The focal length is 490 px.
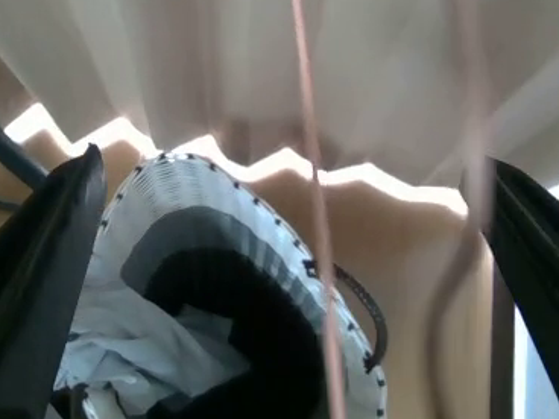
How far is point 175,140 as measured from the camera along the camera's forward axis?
1035 mm

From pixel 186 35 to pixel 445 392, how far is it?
0.831 metres

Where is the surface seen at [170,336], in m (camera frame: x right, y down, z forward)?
(-0.137, 0.158, 0.611)

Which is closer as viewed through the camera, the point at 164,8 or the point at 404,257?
the point at 164,8

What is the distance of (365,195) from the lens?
105.7 centimetres

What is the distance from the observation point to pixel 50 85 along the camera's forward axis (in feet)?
2.865

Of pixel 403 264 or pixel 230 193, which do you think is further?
pixel 403 264

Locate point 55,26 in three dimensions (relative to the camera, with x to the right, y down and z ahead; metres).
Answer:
(-0.324, -0.264, 0.679)

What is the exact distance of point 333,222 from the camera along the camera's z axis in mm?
1048

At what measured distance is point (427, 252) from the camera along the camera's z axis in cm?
105.6

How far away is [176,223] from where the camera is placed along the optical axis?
72.9cm

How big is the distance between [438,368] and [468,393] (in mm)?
77

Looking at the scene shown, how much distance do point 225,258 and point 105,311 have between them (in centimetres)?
29.0

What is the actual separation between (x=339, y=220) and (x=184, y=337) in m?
0.492

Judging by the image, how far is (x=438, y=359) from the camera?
101.9cm

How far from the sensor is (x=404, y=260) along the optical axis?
1.048 metres

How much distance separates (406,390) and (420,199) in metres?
0.390

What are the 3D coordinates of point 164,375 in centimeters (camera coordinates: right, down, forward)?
(-13.8, 19.8, 58.6)

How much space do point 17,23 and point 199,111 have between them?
34.6 cm

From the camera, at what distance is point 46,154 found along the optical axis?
3.256 feet

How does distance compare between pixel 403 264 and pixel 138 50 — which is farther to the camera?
pixel 403 264
